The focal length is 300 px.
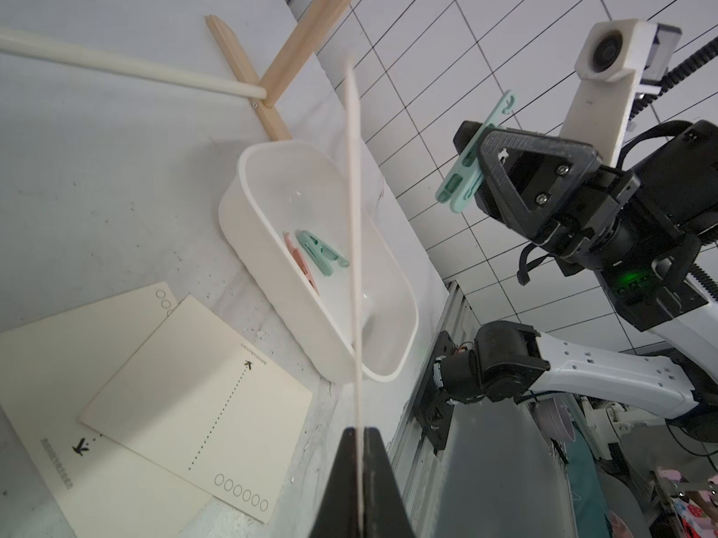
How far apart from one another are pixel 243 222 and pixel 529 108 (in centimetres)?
55.1

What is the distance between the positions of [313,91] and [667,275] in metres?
0.537

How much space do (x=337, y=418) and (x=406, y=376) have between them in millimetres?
150

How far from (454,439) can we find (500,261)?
36.6 centimetres

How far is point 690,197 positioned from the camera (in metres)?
0.231

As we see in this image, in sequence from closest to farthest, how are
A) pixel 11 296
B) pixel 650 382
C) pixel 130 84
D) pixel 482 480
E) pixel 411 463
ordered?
pixel 11 296 → pixel 130 84 → pixel 411 463 → pixel 650 382 → pixel 482 480

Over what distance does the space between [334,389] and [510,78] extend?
1.894ft

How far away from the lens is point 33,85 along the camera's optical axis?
8.16 inches

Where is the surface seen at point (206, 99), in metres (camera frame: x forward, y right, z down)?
(0.334, -0.171, -0.178)

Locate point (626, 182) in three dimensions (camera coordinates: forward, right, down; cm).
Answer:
(20.4, 17.7, -5.4)

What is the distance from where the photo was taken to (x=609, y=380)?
39.5cm

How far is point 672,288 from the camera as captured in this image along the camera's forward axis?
27.0cm

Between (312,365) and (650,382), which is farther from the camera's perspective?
(650,382)

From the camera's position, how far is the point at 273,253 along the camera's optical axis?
25.3 centimetres

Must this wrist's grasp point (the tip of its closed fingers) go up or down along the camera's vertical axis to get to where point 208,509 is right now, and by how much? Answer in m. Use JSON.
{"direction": "down", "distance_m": 0.096}

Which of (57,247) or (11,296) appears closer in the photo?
(11,296)

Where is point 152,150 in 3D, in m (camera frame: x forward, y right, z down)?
(0.258, -0.180, -0.096)

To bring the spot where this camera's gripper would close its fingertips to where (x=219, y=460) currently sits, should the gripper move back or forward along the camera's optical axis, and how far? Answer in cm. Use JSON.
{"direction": "forward", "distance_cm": 11.3}

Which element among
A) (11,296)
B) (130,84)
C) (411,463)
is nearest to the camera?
(11,296)

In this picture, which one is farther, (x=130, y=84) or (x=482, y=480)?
(x=482, y=480)

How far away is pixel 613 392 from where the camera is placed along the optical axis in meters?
0.406

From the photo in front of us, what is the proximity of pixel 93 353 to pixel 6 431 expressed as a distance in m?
0.045

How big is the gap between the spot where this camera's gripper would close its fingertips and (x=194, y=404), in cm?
16.6

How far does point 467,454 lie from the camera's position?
0.461m

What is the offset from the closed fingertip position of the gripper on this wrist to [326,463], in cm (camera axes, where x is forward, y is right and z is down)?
(17.8, -2.8, 11.6)

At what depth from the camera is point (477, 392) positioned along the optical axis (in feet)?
1.388

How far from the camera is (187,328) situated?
22.5cm
